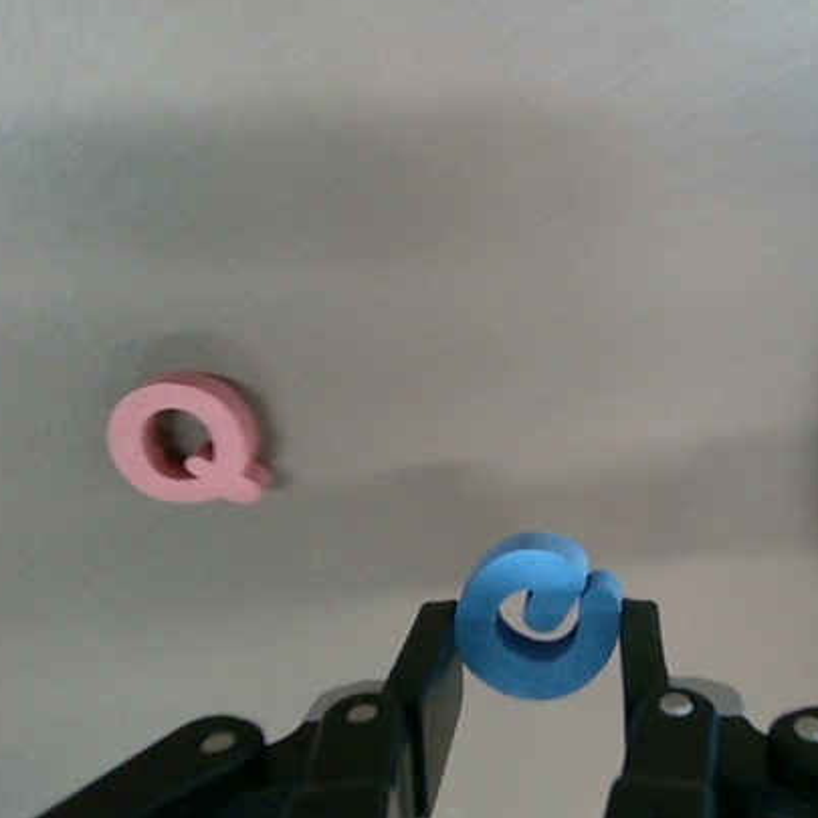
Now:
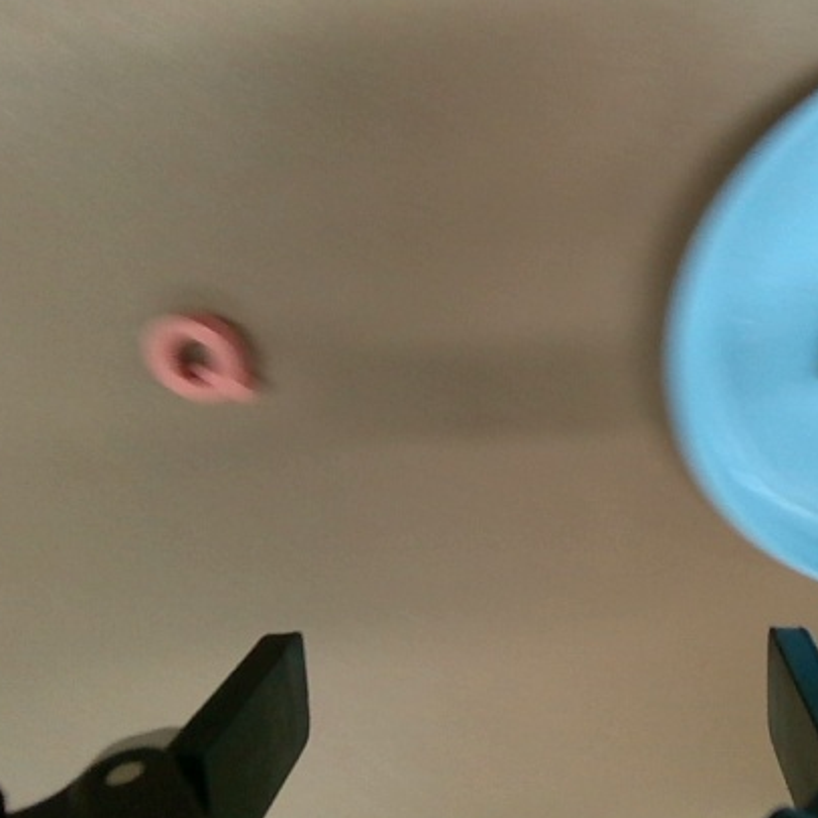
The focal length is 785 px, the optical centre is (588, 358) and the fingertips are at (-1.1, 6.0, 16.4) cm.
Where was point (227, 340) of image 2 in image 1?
[235, 413]
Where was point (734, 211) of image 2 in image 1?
out of view
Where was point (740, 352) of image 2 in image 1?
out of view
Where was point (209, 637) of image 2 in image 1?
out of view
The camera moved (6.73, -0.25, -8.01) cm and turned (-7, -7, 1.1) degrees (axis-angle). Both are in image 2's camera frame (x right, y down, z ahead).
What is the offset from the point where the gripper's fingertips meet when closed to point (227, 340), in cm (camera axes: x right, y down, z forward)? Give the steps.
Match in image 1: (235, 413)
Lens distortion: small
Without the rotation = (235, 413) rotated by (7, 7, -1.1) degrees = (345, 322)
Shift in x = 345 - 227 = 118 px
Pixels from centre = 345 - 588 = -243 px
Depth = (focal length * move right - pixels from centre * move ahead) / shift = (785 * 6.73 - (-243) * (-8.01)) / 118 = (5283.05 - 1946.43) / 118 = 3336.62 / 118 = 28.3 cm
Right of the camera = (x - centre x) * depth / focal length = (227 - 588) * 28.3 / 785 = -13.0 cm
Down from the camera = (y - centre y) * depth / focal length = (340 - 358) * 28.3 / 785 = -0.6 cm
Offset = (right, down, depth) - fingertips = (-13.0, -0.6, 28.3) - (-1.1, 6.0, 16.4) = (-11.9, -6.6, 11.9) cm
Between the fingers? no
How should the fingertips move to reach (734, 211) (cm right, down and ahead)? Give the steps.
Match in image 1: out of view, so can't triangulate
Depth by eye ~ 22.9 cm
Right of the camera = (x - centre x) * depth / focal length = (734 - 588) * 22.9 / 785 = 4.3 cm
Down from the camera = (y - centre y) * depth / focal length = (211 - 358) * 22.9 / 785 = -4.3 cm
Offset = (right, down, depth) - fingertips = (4.3, -4.3, 22.9) - (-1.1, 6.0, 16.4) = (5.4, -10.3, 6.5) cm
Between the fingers? no
